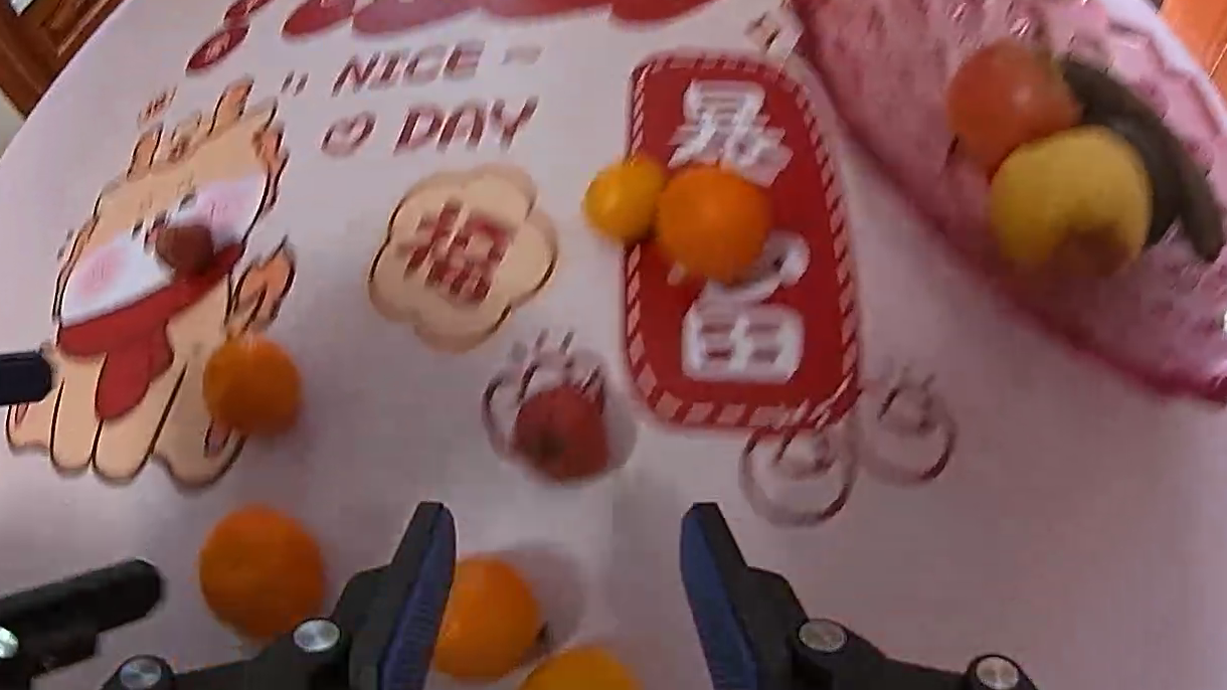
Suppose the image were accidentally flipped horizontally. Would the red fruit located at (561, 439) then show up to the left or right of the small orange fruit located at (259, 566)?
Left
Does a tool sliding straight from the small orange fruit located at (259, 566) to the yellow pear located at (1069, 198) move toward the image's right edge?
Yes
